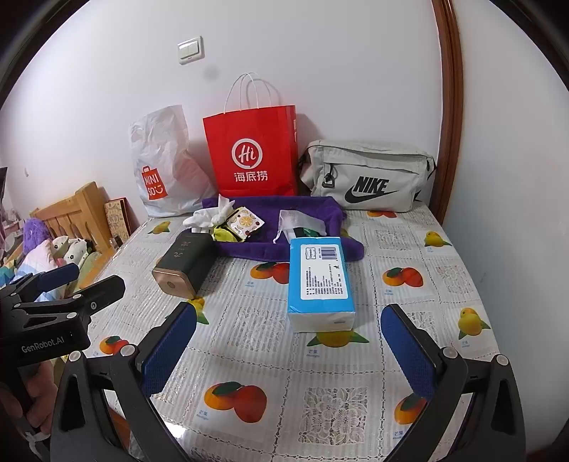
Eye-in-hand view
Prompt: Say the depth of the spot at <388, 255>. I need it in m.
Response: Its depth is about 0.419 metres.

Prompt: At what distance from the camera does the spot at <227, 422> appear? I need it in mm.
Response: Estimated at 193 millimetres.

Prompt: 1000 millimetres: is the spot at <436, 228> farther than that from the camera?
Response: No.

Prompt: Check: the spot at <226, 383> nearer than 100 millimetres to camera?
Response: No.

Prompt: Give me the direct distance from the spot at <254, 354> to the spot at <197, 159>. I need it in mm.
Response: Around 653 millimetres, point to point.

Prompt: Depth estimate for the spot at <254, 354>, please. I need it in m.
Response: Roughly 0.275 metres.

